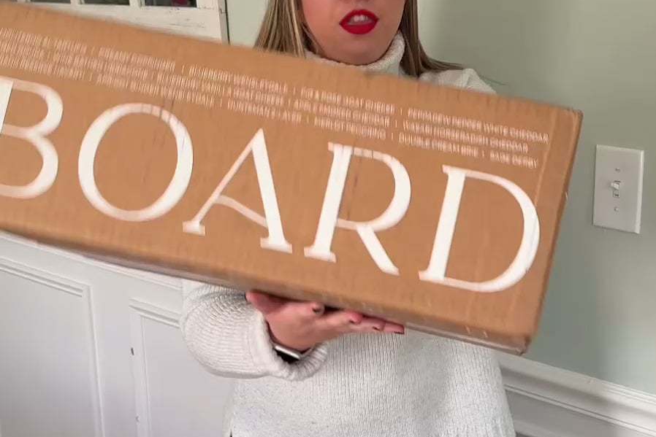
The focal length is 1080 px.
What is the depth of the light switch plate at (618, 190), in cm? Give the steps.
Edges: (621, 147), (616, 231)
True span: about 10.6 cm
Apparent span = sqrt((621 - 616)^2 + (231 - 147)^2) = 84 px
Depth = focal length * true span / apparent span = 1080 * 10.6 / 84 = 136.3 cm
